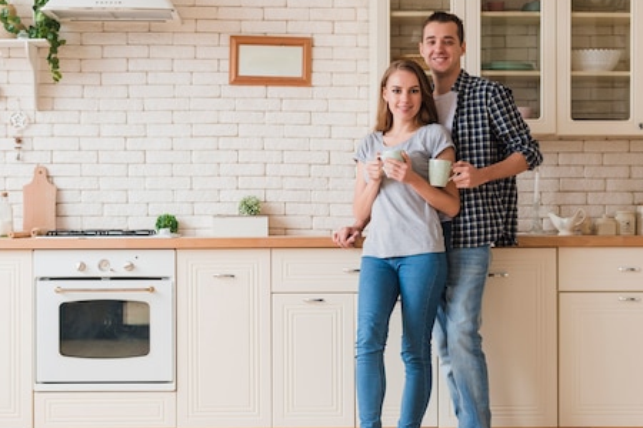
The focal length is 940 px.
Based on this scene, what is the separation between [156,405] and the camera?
365cm

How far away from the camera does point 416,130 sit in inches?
132

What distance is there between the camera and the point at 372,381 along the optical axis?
10.7 ft

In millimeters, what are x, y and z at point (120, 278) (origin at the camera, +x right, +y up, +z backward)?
(-782, -253, -3657)

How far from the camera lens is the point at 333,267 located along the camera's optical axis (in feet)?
12.1

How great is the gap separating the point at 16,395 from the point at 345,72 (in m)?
1.98

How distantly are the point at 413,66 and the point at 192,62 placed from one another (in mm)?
1297

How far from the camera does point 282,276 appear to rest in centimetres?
367

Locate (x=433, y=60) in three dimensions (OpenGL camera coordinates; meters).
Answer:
(0.41, 0.56, -3.46)

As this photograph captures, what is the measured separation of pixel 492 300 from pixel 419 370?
21.3 inches

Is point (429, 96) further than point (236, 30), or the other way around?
point (236, 30)

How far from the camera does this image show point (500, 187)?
11.6 ft

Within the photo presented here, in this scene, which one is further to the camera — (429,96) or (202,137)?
(202,137)

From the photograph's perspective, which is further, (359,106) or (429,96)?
(359,106)

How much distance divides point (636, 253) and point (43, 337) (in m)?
2.33

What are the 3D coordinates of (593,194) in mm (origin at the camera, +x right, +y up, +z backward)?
(1237, 88, -4344)

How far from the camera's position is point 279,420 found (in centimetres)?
368

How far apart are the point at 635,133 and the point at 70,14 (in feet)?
8.04

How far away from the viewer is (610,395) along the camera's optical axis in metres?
3.76

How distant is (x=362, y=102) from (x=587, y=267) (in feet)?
4.07

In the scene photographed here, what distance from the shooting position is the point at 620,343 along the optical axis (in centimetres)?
376
